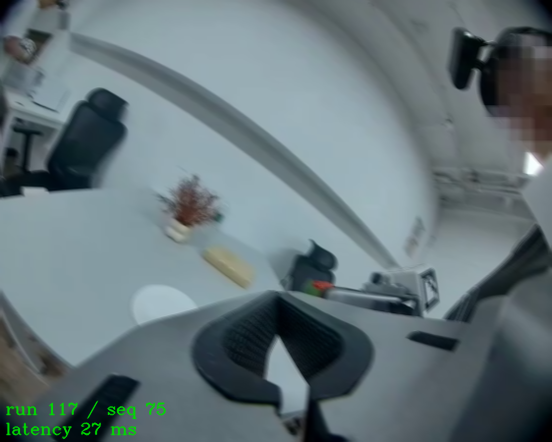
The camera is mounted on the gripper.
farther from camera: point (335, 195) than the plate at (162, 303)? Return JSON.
{"estimate": true}
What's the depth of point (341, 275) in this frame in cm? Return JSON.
{"estimate_cm": 150.5}
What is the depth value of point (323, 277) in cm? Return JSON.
{"estimate_cm": 113.7}
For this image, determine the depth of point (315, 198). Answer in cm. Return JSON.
{"estimate_cm": 122.8}
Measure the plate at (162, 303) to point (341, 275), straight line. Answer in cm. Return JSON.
{"estimate_cm": 163.4}
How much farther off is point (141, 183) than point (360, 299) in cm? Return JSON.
{"estimate_cm": 65.0}
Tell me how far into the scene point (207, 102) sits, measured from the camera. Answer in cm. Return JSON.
{"estimate_cm": 82.2}
